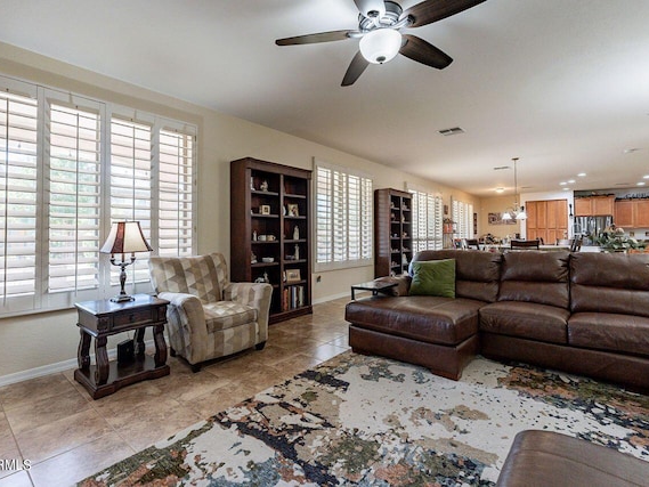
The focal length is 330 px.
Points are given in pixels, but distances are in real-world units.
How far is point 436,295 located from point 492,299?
1.77 feet

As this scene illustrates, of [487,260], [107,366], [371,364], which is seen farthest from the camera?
[487,260]

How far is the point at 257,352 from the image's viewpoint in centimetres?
324

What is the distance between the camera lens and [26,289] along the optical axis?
2610 mm

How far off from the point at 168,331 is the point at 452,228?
895 centimetres

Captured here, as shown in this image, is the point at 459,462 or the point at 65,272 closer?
the point at 459,462

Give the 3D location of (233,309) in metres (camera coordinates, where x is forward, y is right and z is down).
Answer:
(3.07, -0.86, 0.62)

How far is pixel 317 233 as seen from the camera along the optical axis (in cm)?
534

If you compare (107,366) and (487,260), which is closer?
(107,366)

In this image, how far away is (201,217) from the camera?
12.7ft

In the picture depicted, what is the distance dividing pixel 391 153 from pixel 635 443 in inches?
202

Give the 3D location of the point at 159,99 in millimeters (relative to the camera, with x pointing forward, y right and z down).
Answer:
(3484, -1785, -1549)

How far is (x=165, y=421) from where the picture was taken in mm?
2031

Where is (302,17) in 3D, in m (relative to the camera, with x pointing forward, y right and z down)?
(2.33, -0.16, -1.61)

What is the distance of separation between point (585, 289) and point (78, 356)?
4.50 meters

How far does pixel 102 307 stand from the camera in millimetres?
2499

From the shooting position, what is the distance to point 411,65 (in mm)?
2982

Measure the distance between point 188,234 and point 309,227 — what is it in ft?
5.60

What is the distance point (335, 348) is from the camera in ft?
11.1

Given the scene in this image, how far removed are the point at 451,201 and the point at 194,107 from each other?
8514 millimetres

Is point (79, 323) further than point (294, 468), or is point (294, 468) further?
point (79, 323)

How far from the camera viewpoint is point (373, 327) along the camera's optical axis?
10.1ft

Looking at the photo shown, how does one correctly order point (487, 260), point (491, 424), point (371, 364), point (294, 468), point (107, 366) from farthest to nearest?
point (487, 260), point (371, 364), point (107, 366), point (491, 424), point (294, 468)
